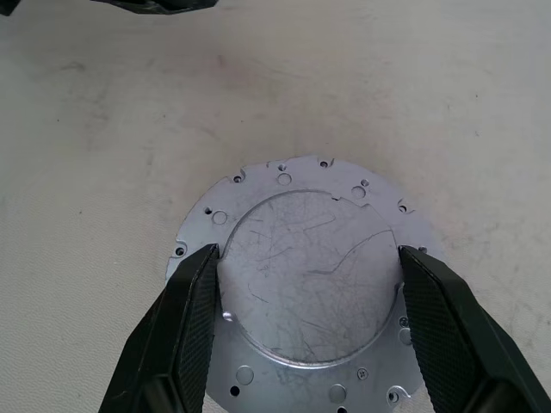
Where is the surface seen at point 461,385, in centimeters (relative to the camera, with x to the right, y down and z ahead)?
(3.7, 3.7, 6.7)

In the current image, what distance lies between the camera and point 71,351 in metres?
0.129

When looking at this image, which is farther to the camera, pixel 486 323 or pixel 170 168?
pixel 170 168

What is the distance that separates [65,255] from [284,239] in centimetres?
10.2

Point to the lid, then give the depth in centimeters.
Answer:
(305, 274), 9.9 centimeters

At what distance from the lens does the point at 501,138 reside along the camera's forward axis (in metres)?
0.185

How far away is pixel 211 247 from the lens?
0.330 feet

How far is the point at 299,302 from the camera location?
9.6 centimetres

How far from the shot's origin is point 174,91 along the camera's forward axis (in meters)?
0.182

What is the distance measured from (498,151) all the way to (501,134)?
1.2 centimetres

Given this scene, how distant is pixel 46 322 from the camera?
13.2 centimetres

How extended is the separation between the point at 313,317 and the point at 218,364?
0.030m

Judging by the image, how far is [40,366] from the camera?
12.6 cm

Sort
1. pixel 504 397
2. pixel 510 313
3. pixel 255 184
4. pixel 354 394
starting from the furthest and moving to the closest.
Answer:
pixel 510 313, pixel 255 184, pixel 354 394, pixel 504 397

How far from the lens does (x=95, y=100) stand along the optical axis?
0.176m

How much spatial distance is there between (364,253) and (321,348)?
0.100 ft

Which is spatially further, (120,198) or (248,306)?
(120,198)

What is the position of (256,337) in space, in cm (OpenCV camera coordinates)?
(-0.5, 3.7, 9.2)
